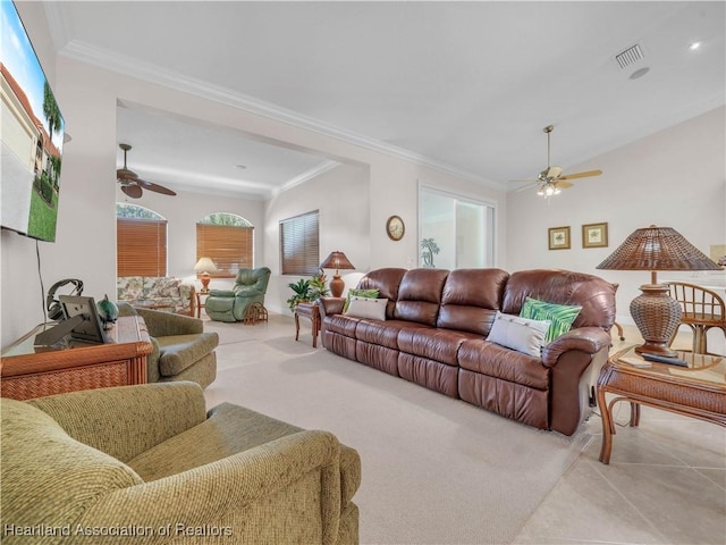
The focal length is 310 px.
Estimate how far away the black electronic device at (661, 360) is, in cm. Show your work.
Endpoints: (641, 355), (687, 363)
Physical size ≈ 24.0 cm
Apparent size = √((687 − 641)² + (363 − 355)²) = 47 px
Depth = focal length × physical size / apparent size = 310 × 24.0 / 47 = 158.3 cm
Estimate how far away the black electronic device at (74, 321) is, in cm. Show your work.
Endpoints: (35, 337), (104, 337)
Physical size ≈ 31.5 cm
Apparent size = 104 − 35 = 69 px
Depth = focal length × physical size / apparent size = 310 × 31.5 / 69 = 141.5 cm
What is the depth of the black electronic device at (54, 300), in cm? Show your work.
Endpoints: (78, 278), (48, 319)
Physical size ≈ 27.3 cm
Apparent size = √((78 − 48)² + (319 − 278)²) = 51 px
Depth = focal length × physical size / apparent size = 310 × 27.3 / 51 = 165.9 cm
